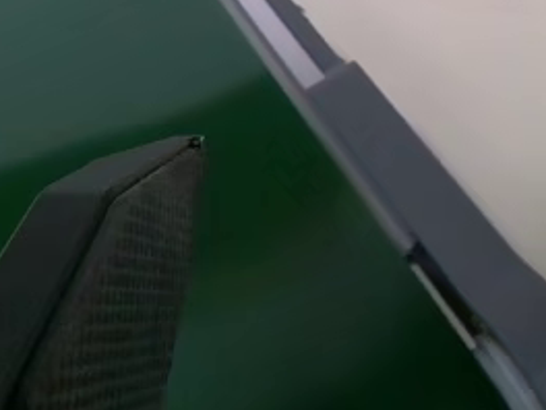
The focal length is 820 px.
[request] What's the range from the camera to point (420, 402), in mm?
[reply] approx. 133 millimetres
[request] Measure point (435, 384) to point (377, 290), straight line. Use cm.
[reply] approx. 1.9 centimetres
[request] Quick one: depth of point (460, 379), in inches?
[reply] approx. 5.2 inches
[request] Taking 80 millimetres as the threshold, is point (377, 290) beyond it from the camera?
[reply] yes
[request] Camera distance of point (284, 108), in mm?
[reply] approx. 168 millimetres
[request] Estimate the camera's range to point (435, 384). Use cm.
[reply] approx. 13.4 centimetres
